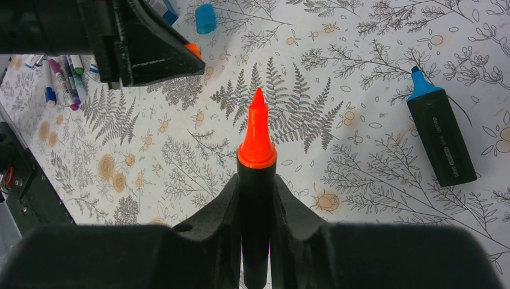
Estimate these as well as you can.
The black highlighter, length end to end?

About 9.9 cm

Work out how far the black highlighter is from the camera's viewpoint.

About 20.2 cm

